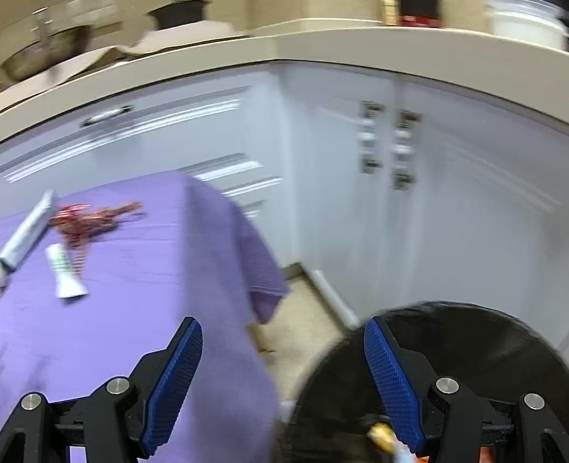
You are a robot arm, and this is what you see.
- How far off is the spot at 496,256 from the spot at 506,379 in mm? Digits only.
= 149
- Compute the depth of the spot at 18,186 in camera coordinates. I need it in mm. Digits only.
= 555
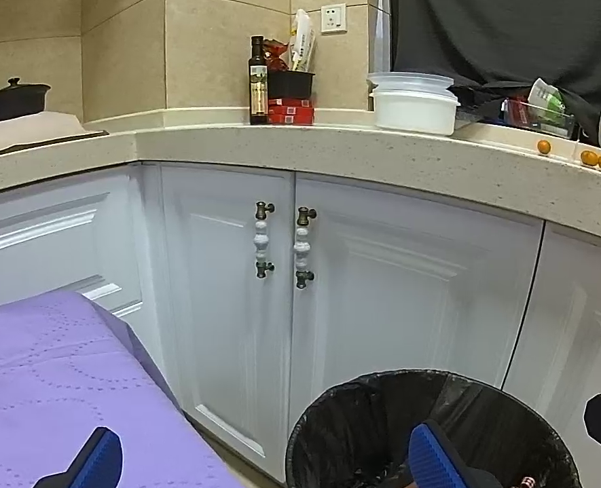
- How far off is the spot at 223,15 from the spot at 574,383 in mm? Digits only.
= 1082
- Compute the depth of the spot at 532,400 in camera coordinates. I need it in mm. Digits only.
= 424
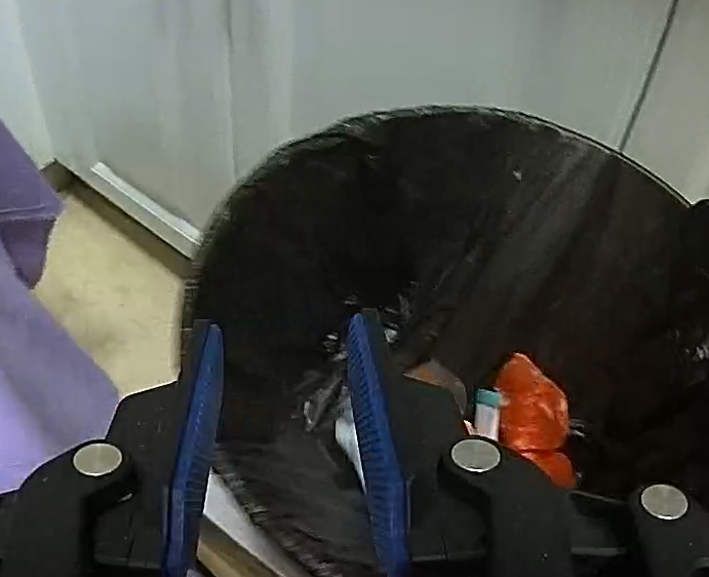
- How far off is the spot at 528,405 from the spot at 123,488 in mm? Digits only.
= 304
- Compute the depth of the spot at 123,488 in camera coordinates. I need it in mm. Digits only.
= 78
